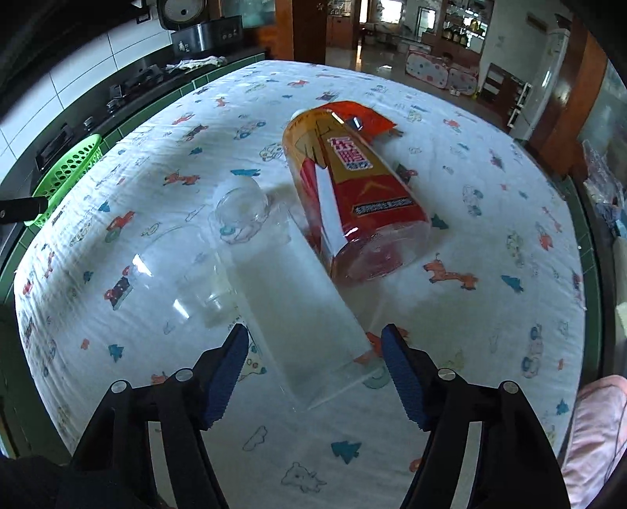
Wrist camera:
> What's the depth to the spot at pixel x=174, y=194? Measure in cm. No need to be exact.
roughly 22 centimeters
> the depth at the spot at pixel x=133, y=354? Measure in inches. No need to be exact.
roughly 6 inches
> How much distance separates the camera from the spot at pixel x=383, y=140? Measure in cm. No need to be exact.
roughly 26 centimeters
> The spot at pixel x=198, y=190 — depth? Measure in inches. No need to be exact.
roughly 9 inches
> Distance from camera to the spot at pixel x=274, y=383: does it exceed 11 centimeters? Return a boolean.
true
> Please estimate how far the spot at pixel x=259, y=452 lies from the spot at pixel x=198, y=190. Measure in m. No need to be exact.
roughly 0.23 meters
